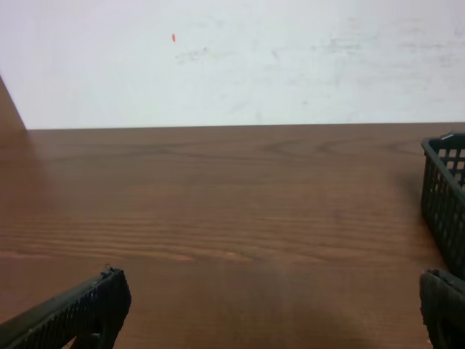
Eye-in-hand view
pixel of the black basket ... (x=461, y=194)
